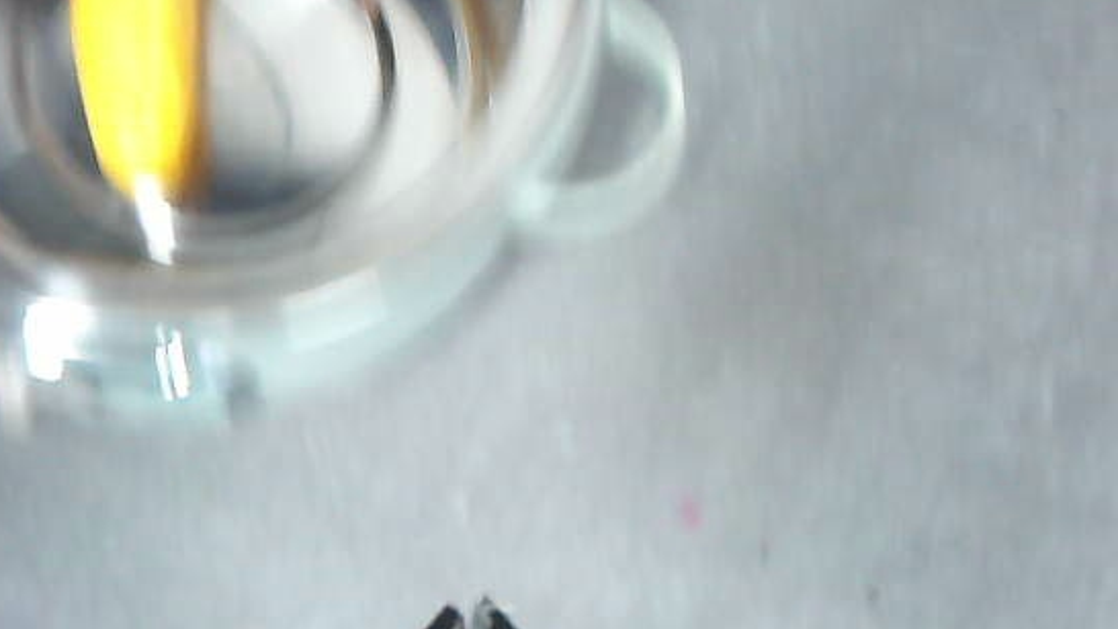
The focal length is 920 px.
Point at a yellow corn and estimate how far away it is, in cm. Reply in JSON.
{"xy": [138, 64], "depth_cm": 29.0}
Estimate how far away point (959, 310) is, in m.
0.418
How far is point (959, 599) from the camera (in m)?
0.408
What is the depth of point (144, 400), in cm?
29.2
